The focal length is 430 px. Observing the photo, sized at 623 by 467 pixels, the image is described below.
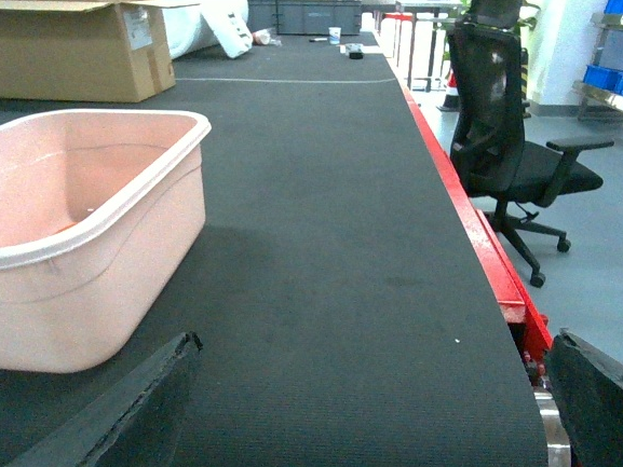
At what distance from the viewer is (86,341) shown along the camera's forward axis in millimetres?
344

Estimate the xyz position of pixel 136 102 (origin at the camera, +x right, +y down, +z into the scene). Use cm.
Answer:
(-48.3, -36.1, 122.9)

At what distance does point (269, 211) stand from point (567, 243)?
1852mm

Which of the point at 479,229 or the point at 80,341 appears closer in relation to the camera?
the point at 80,341

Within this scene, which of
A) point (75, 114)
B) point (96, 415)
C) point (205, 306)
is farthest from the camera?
point (75, 114)

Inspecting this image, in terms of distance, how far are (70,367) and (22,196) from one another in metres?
0.266

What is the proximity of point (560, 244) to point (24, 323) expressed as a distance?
2.178m

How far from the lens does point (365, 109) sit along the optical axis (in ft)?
3.765

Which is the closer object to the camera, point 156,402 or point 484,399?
point 156,402

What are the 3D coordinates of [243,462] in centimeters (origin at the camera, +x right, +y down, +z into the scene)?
(-5.2, 17.5, 32.6)

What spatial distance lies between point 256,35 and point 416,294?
87.71 inches

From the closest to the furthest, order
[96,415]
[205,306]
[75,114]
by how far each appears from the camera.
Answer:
[96,415] → [205,306] → [75,114]

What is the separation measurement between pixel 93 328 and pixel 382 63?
1738mm

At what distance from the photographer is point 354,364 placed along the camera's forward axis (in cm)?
37.7

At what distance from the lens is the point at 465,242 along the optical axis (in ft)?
1.808

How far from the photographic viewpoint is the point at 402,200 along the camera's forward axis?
66.8 cm

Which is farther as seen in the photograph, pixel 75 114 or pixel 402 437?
pixel 75 114

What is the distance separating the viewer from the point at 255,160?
83.3 cm

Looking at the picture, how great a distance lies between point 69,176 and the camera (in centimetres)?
57.4

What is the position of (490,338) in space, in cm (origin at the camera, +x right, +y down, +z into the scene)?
(16.8, 9.9, 39.6)

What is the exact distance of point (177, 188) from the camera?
0.456 metres

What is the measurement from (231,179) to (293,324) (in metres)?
0.395

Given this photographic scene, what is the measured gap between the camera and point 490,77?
1510mm
